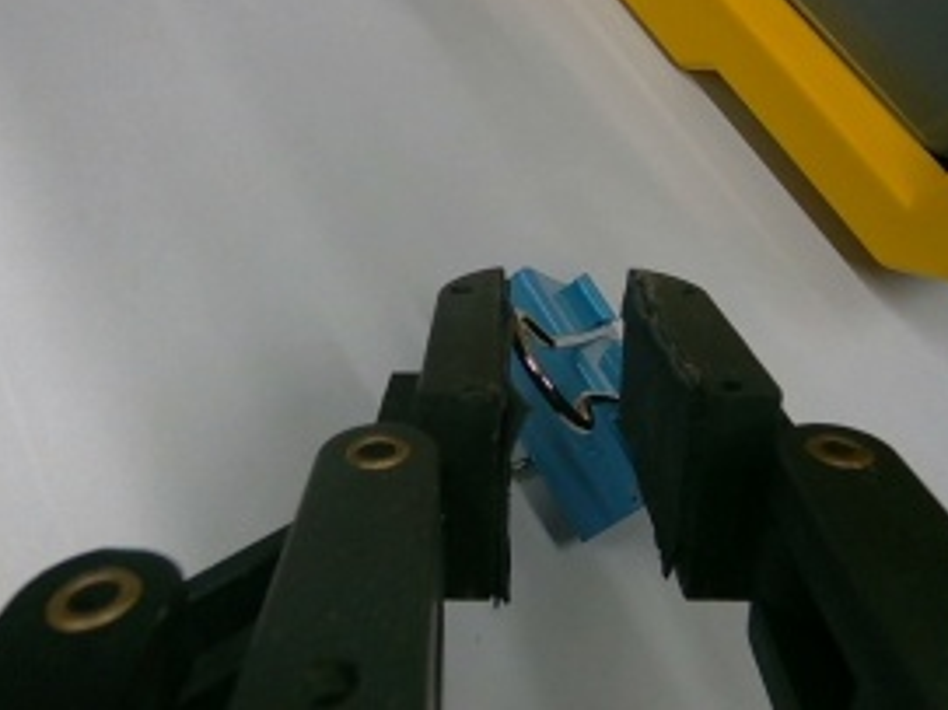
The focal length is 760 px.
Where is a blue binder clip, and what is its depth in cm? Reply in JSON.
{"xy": [568, 431], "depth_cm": 10.7}
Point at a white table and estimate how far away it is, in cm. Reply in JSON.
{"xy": [26, 222], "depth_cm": 13.1}
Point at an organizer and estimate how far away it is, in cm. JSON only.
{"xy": [883, 169], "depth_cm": 15.0}
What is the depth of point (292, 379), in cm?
12.8
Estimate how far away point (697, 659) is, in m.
0.121
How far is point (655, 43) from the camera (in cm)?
19.1
